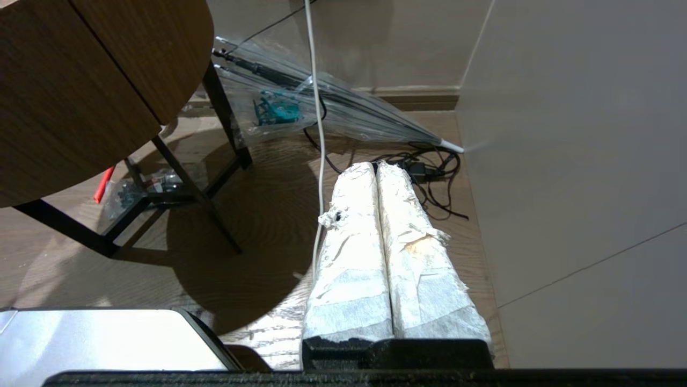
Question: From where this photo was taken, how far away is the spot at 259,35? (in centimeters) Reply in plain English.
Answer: The depth of the spot at 259,35 is 73.6 cm.

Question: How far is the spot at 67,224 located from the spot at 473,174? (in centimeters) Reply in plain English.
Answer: Measured in 3D, the distance from the spot at 67,224 to the spot at 473,174 is 84.8 cm.

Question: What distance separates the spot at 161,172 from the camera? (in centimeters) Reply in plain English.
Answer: From the look of it, the spot at 161,172 is 82.2 cm from the camera.

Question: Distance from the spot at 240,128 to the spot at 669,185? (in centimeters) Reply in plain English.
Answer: Taking depth into account, the spot at 669,185 and the spot at 240,128 are 74.3 cm apart.

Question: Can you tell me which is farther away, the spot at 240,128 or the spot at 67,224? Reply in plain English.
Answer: In terms of distance to the camera, between the spot at 240,128 and the spot at 67,224 the larger belongs to the spot at 240,128.

